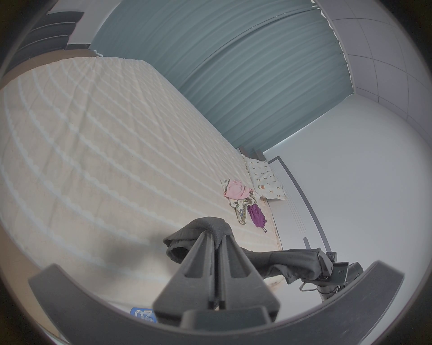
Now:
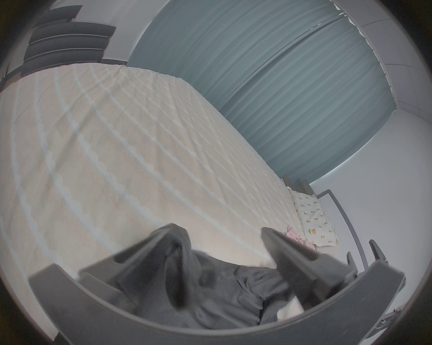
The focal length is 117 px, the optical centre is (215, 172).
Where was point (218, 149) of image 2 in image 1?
[174, 121]
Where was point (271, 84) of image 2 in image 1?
[227, 65]
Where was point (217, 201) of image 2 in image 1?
[173, 151]
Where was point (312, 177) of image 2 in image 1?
[264, 146]
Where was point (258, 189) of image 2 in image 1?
[207, 150]
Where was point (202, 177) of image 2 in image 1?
[162, 137]
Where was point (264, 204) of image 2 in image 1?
[212, 160]
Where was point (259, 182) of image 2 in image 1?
[209, 145]
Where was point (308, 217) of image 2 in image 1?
[258, 177]
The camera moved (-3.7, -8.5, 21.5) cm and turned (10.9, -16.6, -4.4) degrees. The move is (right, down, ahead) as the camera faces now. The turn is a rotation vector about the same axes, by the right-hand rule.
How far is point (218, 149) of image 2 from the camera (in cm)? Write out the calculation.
Match in image 1: (174, 121)
Lens distortion: too large to triangulate
Depth by eye ≈ 51.9 cm
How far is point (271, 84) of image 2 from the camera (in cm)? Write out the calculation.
Match in image 1: (227, 65)
Lens distortion: too large to triangulate
Depth by eye ≈ 100.8 cm
